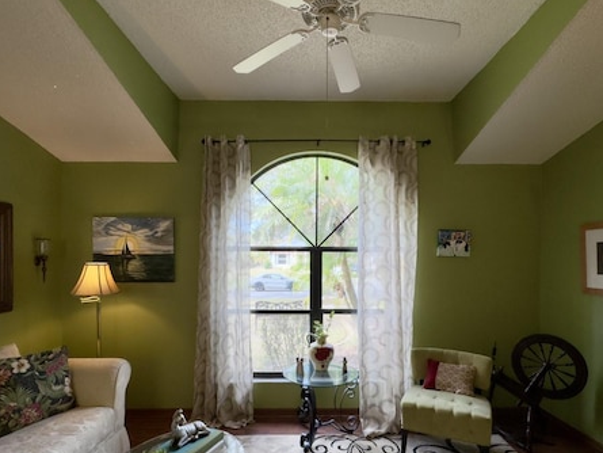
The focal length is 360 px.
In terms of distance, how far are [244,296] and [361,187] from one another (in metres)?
1.47

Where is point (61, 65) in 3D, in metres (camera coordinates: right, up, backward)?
(-1.52, 1.00, -2.42)

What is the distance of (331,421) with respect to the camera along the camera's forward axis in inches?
120

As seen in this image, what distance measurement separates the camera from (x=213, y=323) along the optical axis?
3216 millimetres

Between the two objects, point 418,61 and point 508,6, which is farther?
point 418,61

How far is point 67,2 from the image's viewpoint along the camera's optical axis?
6.77ft

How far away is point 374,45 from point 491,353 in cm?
289

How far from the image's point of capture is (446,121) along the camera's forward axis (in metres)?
3.51

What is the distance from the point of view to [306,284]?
11.5 ft

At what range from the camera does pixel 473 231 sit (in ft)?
11.2

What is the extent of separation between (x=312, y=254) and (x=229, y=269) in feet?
2.66

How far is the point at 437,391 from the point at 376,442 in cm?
68

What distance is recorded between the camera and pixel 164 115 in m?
3.25

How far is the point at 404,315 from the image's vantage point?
317 cm

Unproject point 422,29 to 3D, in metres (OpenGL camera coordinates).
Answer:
(0.57, 0.91, -1.73)

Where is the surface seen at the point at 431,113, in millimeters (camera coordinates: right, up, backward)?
(1274, 1079, -3526)

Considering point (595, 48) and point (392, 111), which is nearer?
point (595, 48)

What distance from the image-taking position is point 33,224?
3.20 metres

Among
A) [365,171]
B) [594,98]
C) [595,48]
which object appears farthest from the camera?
[365,171]

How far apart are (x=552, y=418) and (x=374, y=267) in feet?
7.12

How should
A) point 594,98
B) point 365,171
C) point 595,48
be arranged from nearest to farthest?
point 595,48, point 594,98, point 365,171

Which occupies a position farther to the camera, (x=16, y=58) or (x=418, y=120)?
(x=418, y=120)

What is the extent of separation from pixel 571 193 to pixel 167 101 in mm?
3667
